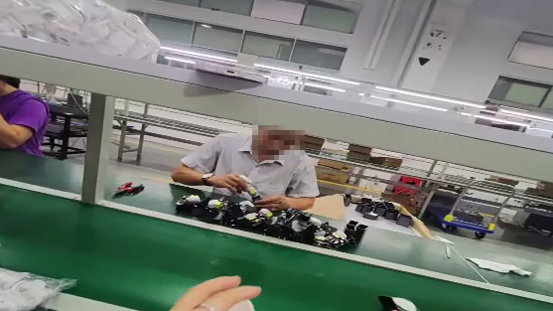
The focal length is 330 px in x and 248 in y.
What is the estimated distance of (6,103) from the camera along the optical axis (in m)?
1.42

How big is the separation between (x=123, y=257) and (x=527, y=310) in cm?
101.9

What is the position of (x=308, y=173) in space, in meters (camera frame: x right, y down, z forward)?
(0.138, 0.105, 1.380)

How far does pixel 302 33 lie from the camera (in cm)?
576.0

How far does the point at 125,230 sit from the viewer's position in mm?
918

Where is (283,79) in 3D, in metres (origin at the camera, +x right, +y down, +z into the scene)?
(0.102, -1.179, 4.262)

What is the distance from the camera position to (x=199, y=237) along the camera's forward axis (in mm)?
877

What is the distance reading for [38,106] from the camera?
1.50 m

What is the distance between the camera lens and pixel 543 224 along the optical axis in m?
5.67

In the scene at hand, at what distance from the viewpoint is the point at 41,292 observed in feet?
1.41

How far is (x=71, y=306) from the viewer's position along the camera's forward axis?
1.402 ft

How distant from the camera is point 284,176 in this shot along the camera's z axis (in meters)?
1.32

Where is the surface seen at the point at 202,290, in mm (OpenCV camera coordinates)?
(-52, 125, 216)
